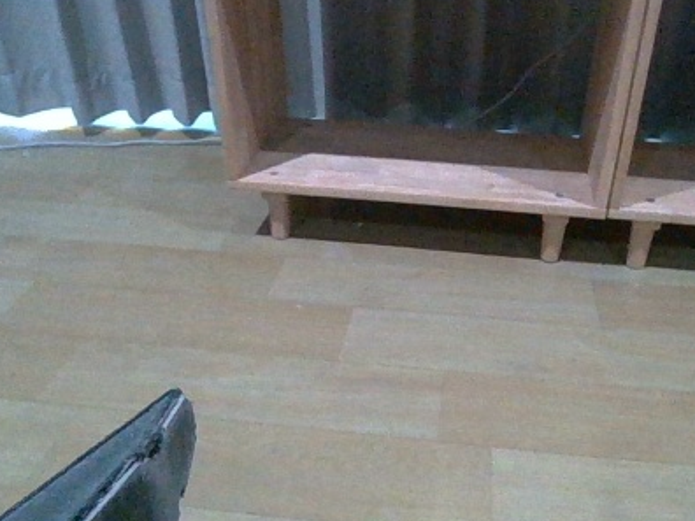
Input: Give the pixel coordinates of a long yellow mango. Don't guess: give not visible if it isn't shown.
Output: not visible
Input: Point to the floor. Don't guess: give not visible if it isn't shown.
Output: (427, 337)
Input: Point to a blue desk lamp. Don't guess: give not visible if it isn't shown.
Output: not visible
